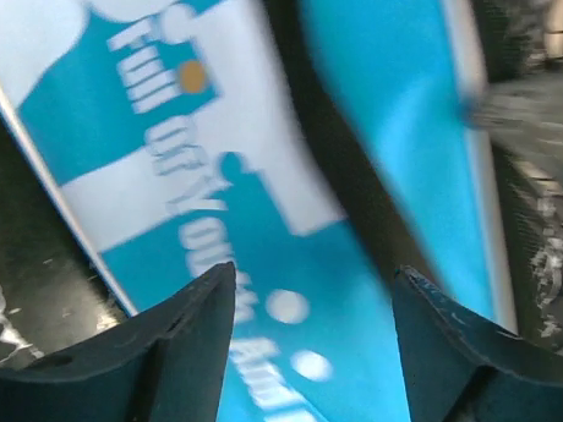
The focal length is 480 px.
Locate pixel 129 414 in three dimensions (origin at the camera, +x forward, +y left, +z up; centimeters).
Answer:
(7.1, 2.2, -3.0)

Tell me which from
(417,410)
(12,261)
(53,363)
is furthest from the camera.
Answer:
(12,261)

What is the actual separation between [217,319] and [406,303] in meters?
0.050

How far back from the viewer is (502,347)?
0.262 ft

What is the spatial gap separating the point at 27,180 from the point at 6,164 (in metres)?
0.011

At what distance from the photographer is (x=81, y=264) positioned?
0.241 meters

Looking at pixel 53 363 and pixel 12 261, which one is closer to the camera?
pixel 53 363

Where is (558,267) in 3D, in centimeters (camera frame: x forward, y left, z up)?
(47.5, -29.0, -5.9)

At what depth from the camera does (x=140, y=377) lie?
0.245 feet

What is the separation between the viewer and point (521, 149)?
0.135 meters

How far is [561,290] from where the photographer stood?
0.481m

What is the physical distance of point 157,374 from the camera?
81 mm

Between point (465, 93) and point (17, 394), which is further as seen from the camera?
point (465, 93)

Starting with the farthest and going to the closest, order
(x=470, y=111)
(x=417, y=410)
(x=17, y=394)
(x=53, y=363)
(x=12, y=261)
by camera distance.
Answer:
(x=12, y=261), (x=470, y=111), (x=417, y=410), (x=53, y=363), (x=17, y=394)

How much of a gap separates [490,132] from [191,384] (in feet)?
0.349

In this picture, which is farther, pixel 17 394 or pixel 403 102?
pixel 403 102

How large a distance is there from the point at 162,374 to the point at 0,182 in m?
0.178

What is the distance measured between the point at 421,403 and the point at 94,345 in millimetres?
72

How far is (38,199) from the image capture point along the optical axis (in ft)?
0.752

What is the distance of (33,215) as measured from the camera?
9.02 inches

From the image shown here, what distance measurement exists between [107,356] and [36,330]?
0.591 feet

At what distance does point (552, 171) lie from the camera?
5.28 inches

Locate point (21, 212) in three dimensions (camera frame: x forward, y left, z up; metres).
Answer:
(0.226, 0.119, -0.001)
